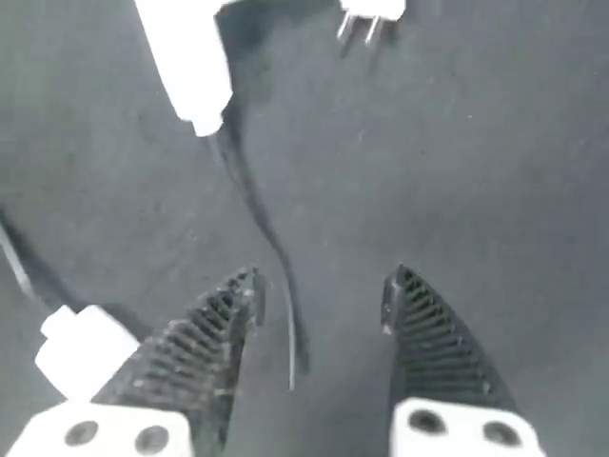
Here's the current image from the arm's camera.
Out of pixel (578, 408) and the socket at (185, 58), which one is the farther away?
Pixel (578, 408) is the more distant one.
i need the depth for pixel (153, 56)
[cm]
It's roughly 17.4 centimetres from the lens.
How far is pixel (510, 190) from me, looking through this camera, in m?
Around 0.199 metres.
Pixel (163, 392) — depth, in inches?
Its depth is about 3.2 inches.
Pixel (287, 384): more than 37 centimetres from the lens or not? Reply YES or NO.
NO
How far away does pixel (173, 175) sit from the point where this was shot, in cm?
It's about 18.7 centimetres away.
